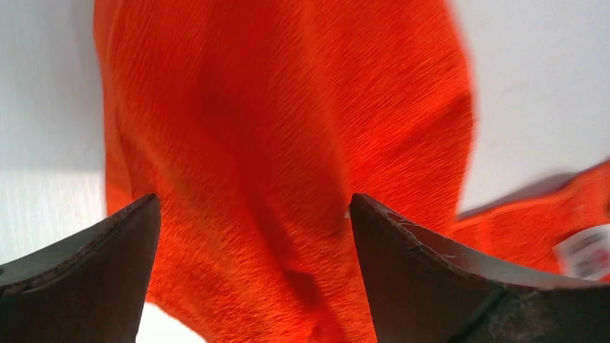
(1) The white label at (589, 253) is on the left or the right of the end effector?
Solution: right
(2) What is the fingertip distance to the orange cloth at (285, 78)? Answer in cm. Digits only.
Solution: 5.0
(3) How far must the end effector move forward until its tips are level with the white label at (589, 253)? Answer in cm. Digits only.
Solution: 1.9
